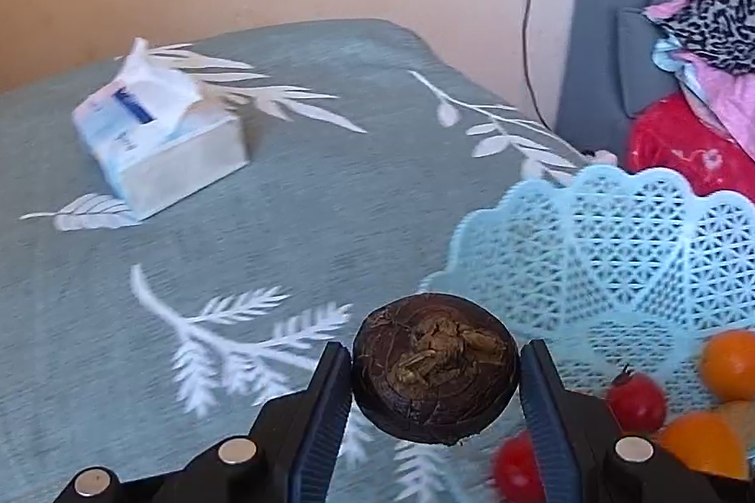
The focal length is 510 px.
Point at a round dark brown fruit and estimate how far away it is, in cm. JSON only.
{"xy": [433, 398], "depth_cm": 11.1}
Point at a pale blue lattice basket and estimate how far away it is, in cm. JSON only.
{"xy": [646, 243], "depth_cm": 26.0}
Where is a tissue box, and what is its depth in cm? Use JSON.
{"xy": [159, 153], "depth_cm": 27.9}
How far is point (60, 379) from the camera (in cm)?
19.7
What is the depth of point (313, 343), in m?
0.238
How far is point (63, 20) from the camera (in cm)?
77.2
